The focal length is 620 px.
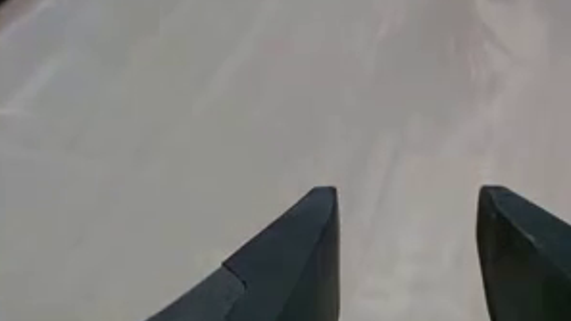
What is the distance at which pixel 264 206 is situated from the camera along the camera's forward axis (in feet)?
0.783

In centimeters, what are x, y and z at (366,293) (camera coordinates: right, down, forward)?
(2.7, 4.3, 20.5)

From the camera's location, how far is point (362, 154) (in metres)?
0.250

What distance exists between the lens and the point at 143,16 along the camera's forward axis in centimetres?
34.4

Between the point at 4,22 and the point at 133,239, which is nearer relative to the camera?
the point at 133,239

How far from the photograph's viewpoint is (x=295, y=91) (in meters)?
0.284

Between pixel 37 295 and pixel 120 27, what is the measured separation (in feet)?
0.533

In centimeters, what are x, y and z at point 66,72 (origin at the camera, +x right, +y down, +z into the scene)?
(-10.7, -4.4, 31.7)

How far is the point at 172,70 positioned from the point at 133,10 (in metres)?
0.066

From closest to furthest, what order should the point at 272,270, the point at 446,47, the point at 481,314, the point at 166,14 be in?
the point at 272,270
the point at 481,314
the point at 446,47
the point at 166,14

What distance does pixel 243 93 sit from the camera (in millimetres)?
288

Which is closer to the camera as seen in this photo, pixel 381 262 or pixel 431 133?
pixel 381 262

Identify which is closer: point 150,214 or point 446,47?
point 150,214

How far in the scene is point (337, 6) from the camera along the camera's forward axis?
32.6cm

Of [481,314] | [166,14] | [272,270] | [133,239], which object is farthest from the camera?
[166,14]

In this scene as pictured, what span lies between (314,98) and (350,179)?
0.052 meters

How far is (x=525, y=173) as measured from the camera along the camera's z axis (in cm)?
23.0

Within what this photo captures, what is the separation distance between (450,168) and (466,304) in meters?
0.060

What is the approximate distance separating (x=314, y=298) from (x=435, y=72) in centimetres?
21.7

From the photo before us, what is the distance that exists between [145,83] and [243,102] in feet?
0.171

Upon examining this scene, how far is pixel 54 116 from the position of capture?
11.62 inches

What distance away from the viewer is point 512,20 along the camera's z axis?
0.299 metres

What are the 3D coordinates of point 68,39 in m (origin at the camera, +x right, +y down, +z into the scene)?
(-0.114, -0.065, 0.338)
